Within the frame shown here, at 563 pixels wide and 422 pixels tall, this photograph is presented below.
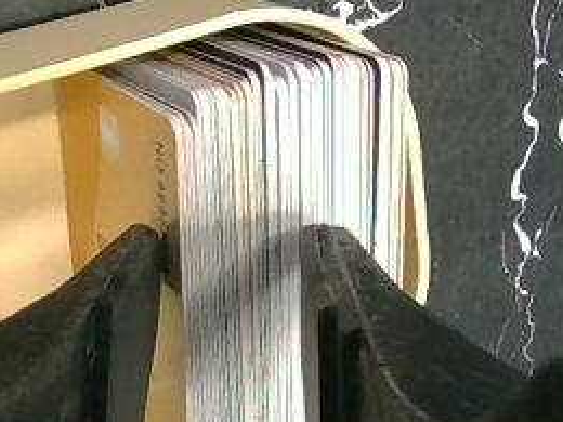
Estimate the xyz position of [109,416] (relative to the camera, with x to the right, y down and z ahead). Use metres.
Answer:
(-0.023, 0.027, 0.114)

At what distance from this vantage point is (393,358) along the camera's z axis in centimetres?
8.8

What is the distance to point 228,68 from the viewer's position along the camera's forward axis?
0.15m

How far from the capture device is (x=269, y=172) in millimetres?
149

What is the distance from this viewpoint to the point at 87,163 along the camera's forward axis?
0.570 feet

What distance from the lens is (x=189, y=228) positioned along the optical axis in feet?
0.48

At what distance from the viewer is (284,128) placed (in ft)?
0.48

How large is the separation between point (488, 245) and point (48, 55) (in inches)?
6.29

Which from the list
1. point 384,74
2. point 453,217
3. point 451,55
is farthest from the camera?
point 453,217

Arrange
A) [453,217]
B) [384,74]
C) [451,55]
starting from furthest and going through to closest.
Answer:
[453,217] → [451,55] → [384,74]

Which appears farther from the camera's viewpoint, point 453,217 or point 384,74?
point 453,217

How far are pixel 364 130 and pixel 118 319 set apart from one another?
0.06 metres

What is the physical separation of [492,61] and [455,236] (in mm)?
53

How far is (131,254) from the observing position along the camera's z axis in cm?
13.5

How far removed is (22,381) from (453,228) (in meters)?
0.19

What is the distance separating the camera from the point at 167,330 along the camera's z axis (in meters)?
0.16

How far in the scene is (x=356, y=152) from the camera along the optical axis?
0.512 ft

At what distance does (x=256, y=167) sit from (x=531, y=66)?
13.0cm

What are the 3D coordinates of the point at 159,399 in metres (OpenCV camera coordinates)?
(-0.023, 0.035, 0.164)

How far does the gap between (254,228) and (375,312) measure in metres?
0.05

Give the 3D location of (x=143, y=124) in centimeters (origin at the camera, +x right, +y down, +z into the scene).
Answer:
(-2.4, -1.5, 14.6)
